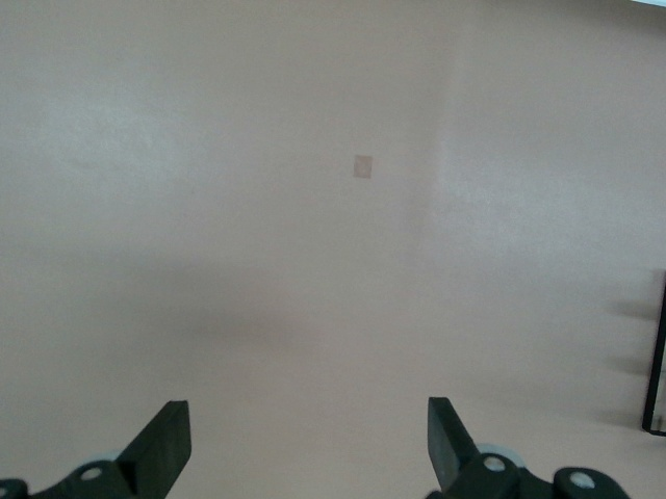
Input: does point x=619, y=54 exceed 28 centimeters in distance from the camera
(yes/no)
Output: Yes
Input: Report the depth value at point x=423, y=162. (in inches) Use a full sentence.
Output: From the lens, point x=423, y=162 is about 21.4 inches away.
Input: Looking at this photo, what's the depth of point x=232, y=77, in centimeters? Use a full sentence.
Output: The z-distance from the camera to point x=232, y=77 is 54.2 centimeters.
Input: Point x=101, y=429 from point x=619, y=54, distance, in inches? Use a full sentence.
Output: Going straight from point x=101, y=429 to point x=619, y=54 covers 34.7 inches.
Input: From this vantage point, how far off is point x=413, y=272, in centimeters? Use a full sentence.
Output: In this image, the depth of point x=413, y=272 is roughly 55.2 centimeters.
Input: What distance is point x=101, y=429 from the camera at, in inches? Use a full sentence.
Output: Seen from the camera, point x=101, y=429 lies at a depth of 22.6 inches.
